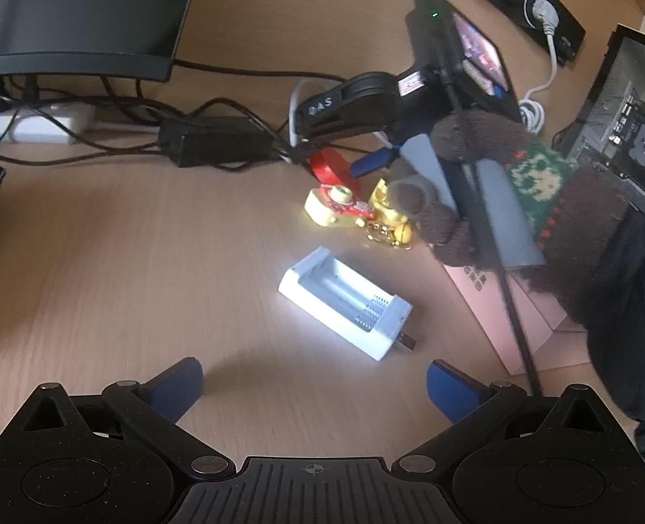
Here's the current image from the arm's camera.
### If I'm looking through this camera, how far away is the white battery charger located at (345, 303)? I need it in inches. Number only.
8.5

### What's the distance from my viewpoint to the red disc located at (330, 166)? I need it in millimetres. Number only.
325

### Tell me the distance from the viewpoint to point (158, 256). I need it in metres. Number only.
0.195

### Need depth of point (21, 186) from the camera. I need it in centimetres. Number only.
18.9

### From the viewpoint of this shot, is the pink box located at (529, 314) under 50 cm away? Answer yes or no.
yes

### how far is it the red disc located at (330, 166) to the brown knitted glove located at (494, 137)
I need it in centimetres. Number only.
17.2

